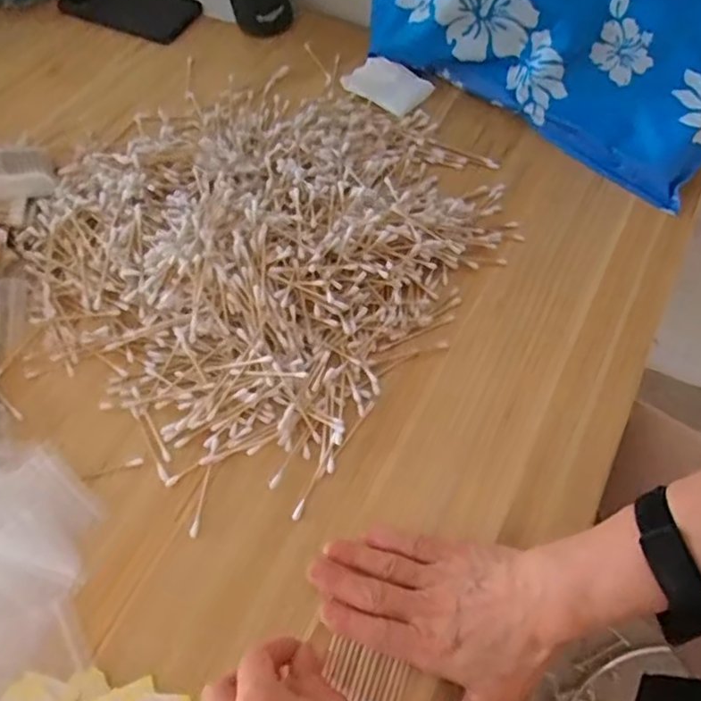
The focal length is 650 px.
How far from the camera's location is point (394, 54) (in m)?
0.624

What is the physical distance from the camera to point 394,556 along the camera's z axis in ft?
1.444

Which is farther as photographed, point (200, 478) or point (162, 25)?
point (162, 25)

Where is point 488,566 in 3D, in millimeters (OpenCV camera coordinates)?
(90, 137, 412)

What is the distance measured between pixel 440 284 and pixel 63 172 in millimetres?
358

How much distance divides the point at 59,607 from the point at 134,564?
4.8cm

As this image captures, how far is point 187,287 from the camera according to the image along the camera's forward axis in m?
0.539

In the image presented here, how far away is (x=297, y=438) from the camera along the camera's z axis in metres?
0.499

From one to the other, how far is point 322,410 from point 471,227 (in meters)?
0.203

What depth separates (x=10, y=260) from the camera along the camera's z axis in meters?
0.603

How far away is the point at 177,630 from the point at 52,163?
0.441 m

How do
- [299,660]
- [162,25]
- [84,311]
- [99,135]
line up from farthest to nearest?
[162,25] → [99,135] → [84,311] → [299,660]

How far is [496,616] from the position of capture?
1.278ft

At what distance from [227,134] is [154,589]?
0.402 meters

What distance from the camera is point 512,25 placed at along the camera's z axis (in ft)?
1.779

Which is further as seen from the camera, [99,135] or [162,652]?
[99,135]

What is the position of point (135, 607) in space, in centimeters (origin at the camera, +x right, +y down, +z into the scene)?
(-13.6, 16.6, 46.5)

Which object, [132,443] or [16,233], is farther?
[16,233]

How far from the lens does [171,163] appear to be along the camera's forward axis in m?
0.599

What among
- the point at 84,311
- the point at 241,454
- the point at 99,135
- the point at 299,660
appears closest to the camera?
the point at 299,660

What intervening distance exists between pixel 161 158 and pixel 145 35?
24.3 cm

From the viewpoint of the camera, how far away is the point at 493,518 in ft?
1.537

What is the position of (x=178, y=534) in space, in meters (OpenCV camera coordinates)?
(-0.114, 0.125, 0.483)
